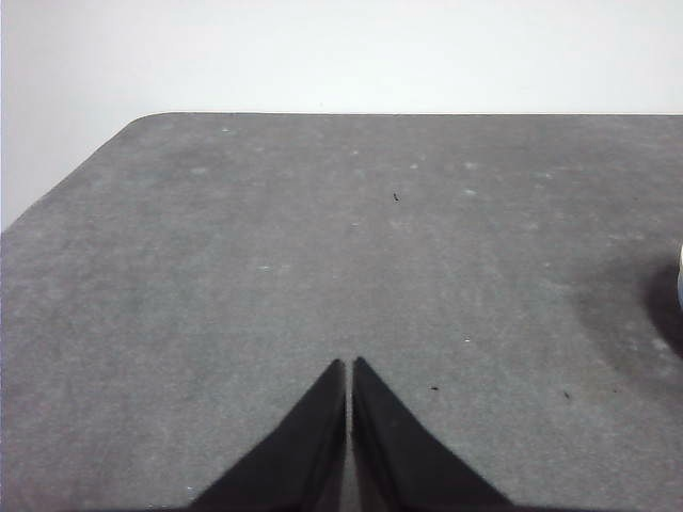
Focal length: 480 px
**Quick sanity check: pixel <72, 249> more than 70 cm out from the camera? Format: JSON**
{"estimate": false}

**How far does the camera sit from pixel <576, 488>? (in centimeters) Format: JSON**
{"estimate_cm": 22.4}

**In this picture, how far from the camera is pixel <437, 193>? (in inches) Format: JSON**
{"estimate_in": 19.0}

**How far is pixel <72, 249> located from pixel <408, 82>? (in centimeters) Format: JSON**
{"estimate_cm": 48.4}

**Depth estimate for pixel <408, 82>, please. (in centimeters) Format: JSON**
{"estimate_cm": 68.1}

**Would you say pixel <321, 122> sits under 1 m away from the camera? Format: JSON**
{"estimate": true}

